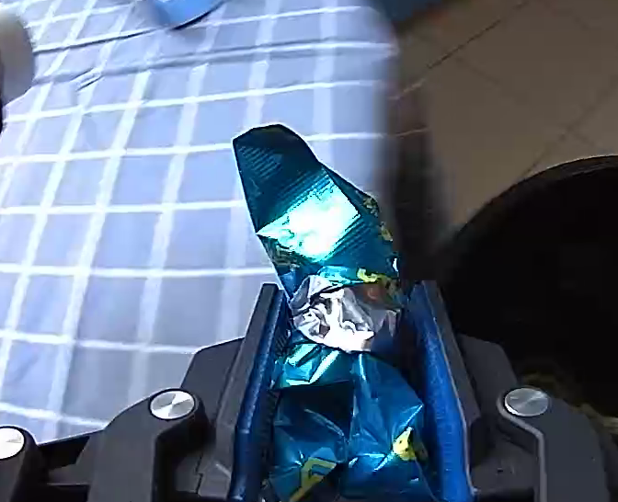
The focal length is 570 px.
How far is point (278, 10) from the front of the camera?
0.794ft

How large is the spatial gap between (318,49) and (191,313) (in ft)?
0.397

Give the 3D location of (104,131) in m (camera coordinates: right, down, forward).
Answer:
(-0.085, -0.047, 0.219)

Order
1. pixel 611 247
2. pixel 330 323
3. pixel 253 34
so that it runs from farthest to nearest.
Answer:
pixel 611 247, pixel 253 34, pixel 330 323

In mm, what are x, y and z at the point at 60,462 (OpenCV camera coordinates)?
(-39, 34, 79)

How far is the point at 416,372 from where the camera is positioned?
0.102 m

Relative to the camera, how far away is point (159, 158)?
0.206m

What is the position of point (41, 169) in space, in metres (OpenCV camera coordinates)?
(-0.111, -0.030, 0.214)

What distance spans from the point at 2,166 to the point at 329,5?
16.5 centimetres

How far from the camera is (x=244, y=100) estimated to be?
0.215 m

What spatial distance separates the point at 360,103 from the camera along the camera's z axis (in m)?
0.203

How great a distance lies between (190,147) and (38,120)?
0.085m

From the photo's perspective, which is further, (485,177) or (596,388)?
(485,177)

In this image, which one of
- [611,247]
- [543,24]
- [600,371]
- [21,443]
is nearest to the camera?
[21,443]

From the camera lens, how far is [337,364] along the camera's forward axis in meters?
0.099

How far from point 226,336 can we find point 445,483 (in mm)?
100

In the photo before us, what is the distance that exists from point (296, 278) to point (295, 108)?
4.53 inches

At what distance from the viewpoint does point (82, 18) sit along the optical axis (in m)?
0.269

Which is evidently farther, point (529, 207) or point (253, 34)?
point (529, 207)

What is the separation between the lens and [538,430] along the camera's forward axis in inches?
2.87

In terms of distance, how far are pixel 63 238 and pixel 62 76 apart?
9.7 centimetres

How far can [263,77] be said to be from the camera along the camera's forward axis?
22.0 cm

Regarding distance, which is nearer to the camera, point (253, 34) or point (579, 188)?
point (253, 34)
